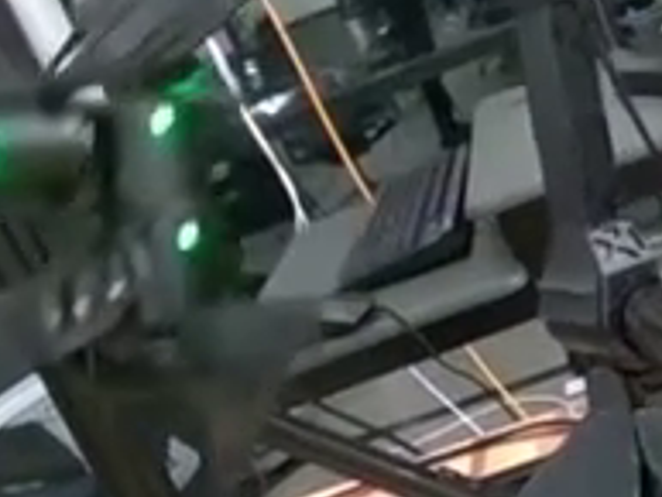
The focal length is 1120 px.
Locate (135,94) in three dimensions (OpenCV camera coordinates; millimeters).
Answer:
(-88, -72, 547)

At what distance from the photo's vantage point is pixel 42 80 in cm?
54.2

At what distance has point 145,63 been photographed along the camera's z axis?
0.546 m

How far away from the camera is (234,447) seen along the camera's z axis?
1.908 ft

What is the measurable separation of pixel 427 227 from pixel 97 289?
2.434ft

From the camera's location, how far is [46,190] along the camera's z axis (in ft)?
1.789

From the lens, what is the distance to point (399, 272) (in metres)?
1.216

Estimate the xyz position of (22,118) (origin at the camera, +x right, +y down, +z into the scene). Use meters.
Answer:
(-0.135, -0.058, 0.533)

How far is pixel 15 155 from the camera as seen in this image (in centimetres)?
53.3

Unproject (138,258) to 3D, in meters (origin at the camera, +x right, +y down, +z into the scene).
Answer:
(-0.087, 0.005, 0.547)

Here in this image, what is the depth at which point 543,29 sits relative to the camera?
686 mm

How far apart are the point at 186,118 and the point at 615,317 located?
0.305 meters

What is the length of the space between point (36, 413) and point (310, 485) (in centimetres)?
105.2

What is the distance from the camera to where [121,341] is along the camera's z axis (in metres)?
0.575

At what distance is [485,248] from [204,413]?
667mm

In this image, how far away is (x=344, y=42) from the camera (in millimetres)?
3635
